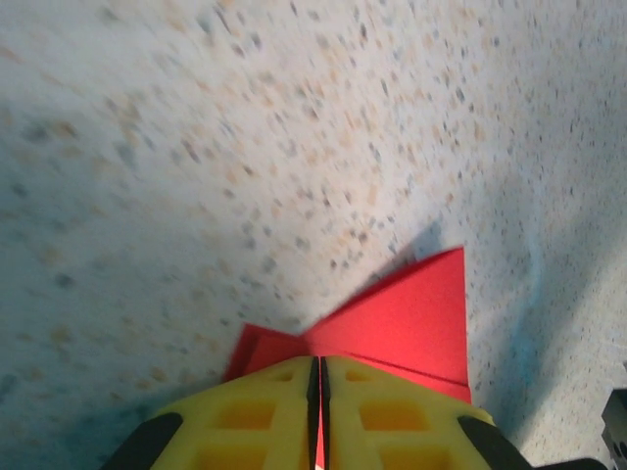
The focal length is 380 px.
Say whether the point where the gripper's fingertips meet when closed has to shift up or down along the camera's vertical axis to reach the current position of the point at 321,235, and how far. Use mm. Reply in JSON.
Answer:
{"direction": "up", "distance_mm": 34}

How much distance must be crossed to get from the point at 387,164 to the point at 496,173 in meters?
0.06

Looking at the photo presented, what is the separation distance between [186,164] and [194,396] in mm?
43

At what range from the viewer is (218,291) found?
0.253ft

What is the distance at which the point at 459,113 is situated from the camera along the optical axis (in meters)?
0.12

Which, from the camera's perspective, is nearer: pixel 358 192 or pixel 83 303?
pixel 83 303

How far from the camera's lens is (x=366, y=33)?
0.303 feet

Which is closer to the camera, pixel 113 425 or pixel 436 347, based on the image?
pixel 113 425

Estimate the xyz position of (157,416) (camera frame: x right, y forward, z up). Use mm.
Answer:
(-26, 64, -31)

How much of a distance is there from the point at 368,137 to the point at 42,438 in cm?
8.9

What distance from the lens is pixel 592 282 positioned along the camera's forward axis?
0.770 feet

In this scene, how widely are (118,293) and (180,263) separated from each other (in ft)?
0.04

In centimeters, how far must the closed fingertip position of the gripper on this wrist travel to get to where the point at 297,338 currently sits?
1.1

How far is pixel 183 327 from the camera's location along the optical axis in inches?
2.89

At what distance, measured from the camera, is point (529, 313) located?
17.9 cm

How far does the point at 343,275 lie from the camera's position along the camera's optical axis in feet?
0.32

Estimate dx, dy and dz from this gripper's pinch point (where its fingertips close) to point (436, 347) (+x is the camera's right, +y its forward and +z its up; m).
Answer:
(0.039, 0.032, -0.003)

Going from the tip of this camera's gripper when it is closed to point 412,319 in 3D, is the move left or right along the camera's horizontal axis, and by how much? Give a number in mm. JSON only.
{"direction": "right", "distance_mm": 29}

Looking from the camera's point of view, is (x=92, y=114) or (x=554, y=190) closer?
(x=92, y=114)

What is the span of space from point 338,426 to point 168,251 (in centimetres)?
4.2

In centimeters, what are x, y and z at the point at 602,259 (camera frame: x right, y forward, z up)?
(18.4, 24.0, -1.6)

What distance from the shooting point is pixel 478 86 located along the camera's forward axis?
0.13m

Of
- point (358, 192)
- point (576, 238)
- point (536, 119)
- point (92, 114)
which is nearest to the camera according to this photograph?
point (92, 114)

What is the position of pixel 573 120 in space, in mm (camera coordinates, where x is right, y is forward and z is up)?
(125, 181, 55)

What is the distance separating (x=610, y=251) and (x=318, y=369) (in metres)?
0.26

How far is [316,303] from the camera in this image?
0.09 metres

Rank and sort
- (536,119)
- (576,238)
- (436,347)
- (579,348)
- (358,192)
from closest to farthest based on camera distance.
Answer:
(358,192) < (436,347) < (536,119) < (576,238) < (579,348)
